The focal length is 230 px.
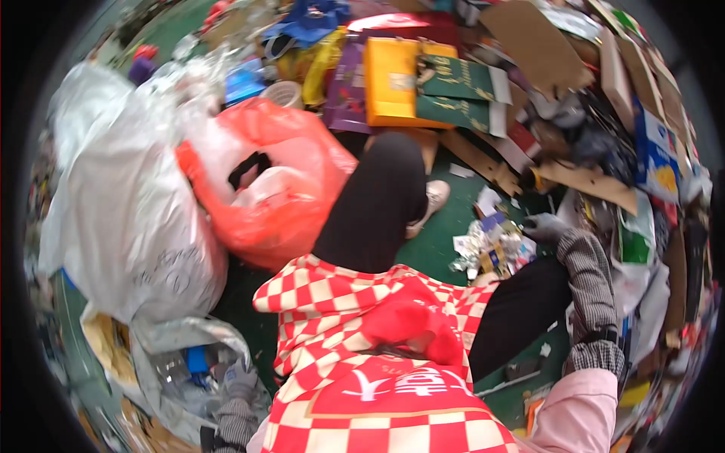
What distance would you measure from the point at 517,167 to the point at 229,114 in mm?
1053

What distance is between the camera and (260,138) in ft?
1.887

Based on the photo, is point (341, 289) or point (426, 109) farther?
point (426, 109)

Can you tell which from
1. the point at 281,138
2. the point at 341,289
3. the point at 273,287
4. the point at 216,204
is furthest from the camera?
the point at 281,138

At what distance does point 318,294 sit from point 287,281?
78 mm

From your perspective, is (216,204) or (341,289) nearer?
(341,289)

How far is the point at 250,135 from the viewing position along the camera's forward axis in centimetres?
57.3

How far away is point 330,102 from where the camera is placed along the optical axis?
0.761 metres

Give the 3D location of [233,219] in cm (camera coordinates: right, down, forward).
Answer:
(-34.2, -2.4, 48.0)

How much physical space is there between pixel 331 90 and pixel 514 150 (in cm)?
75.5

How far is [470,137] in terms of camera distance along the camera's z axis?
823 mm

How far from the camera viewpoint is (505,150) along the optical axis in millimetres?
789

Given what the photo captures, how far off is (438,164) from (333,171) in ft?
1.578

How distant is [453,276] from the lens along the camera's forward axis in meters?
0.749

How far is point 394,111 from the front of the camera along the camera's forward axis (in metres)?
0.679

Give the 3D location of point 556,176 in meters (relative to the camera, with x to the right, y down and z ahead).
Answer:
(0.722, -0.212, 0.708)

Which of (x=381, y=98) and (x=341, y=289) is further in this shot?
(x=381, y=98)

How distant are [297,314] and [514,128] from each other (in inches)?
38.58

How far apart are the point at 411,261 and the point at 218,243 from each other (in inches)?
25.14

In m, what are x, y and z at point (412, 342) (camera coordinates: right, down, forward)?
(0.051, 0.161, 0.301)

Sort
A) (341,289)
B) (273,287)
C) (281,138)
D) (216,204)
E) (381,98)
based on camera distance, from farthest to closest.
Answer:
1. (381,98)
2. (281,138)
3. (216,204)
4. (273,287)
5. (341,289)

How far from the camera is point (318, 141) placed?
510 millimetres

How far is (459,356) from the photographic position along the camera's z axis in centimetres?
29.7
